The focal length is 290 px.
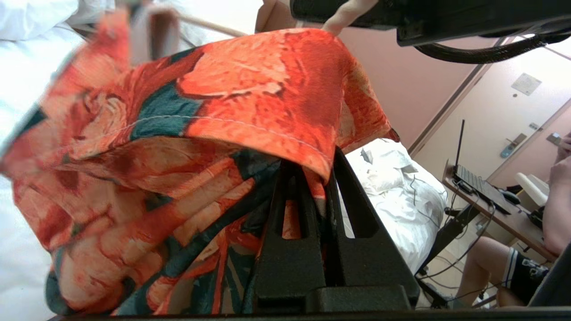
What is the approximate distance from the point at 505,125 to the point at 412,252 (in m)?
2.901

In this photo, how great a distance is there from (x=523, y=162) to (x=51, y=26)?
3.895 metres

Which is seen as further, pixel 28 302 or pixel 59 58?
pixel 59 58

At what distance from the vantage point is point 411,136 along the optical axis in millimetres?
2873

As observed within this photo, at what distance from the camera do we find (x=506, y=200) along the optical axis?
3.982 feet

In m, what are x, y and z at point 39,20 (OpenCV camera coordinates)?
(-0.653, -0.380, 0.760)

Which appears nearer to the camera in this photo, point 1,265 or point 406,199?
point 1,265

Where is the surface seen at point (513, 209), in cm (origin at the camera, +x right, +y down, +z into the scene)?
(94.1, 18.7, 118.0)

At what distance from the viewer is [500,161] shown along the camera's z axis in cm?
312.7

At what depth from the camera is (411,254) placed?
0.964 meters

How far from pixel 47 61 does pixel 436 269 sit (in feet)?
8.024

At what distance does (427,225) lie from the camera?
3.670 ft

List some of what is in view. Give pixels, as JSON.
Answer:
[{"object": "shirt", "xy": [223, 98]}]

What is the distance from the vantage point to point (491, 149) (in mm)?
3140

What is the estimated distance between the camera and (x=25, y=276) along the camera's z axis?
1.138ft

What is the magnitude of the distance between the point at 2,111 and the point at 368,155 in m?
1.137

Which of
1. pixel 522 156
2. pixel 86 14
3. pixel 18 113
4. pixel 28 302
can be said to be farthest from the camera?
pixel 522 156

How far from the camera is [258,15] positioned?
248.1 cm
